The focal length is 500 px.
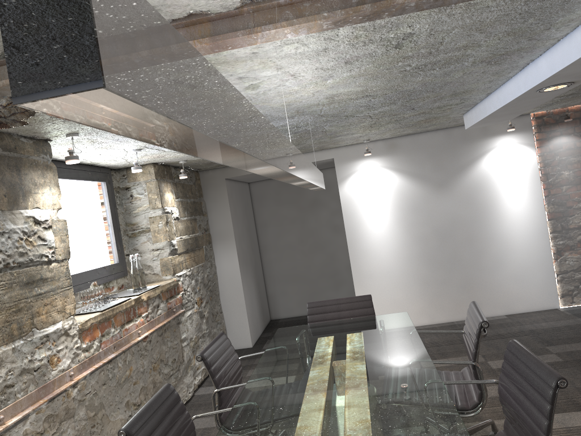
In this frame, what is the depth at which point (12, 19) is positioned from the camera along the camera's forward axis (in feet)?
1.22

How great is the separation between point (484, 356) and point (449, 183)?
6.61 ft

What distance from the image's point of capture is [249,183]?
23.8 ft

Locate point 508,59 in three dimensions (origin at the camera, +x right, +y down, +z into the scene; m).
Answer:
(1.20, -0.87, 2.77)

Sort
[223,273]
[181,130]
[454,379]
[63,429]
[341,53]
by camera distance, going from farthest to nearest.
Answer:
1. [223,273]
2. [454,379]
3. [63,429]
4. [341,53]
5. [181,130]

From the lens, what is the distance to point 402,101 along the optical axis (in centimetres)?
355

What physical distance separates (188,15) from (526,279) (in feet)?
16.7

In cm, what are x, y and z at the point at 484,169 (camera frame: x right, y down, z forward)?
(214, -54, 556)

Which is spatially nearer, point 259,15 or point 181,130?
point 181,130

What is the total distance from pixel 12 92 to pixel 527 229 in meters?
5.87

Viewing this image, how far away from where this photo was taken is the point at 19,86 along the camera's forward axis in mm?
373

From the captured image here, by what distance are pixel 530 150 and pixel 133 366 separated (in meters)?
4.57

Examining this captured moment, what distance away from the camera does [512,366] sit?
2.01m

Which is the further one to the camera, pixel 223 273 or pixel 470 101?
pixel 223 273

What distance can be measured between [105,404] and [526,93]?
3284 millimetres

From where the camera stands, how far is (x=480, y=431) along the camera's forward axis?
3084 mm

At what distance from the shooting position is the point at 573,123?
14.8 ft

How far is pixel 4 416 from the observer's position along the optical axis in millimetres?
2213

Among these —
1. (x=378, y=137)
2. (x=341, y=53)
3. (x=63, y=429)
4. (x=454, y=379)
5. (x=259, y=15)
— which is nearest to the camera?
(x=259, y=15)

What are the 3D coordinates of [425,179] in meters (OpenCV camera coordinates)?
(1.51, -0.44, 5.63)

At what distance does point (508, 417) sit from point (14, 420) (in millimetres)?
2140

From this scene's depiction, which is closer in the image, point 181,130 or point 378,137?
point 181,130

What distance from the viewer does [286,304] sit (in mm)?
7254
